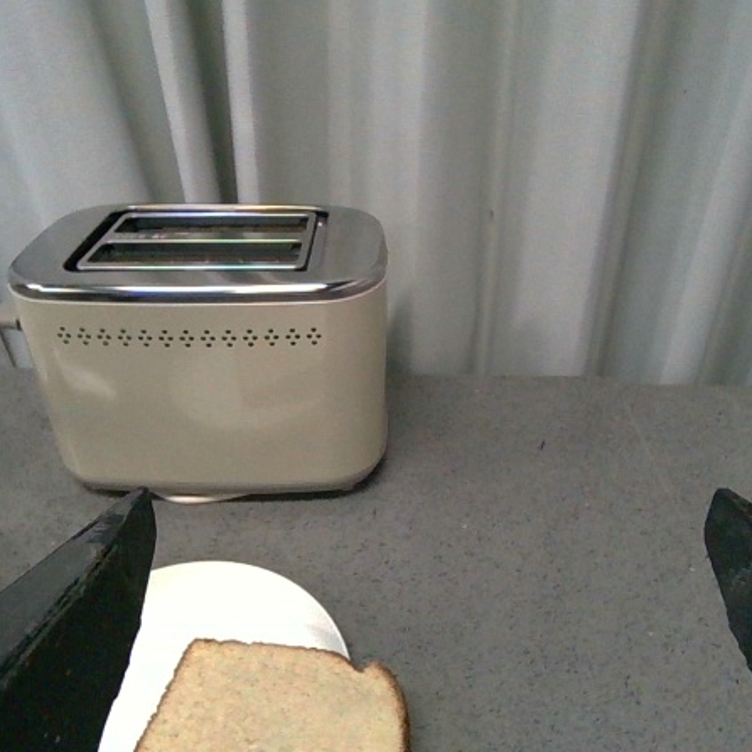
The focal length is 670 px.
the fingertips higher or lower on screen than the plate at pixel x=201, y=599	higher
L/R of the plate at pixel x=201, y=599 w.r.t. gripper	left
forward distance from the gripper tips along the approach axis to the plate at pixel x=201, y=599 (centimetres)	21.4
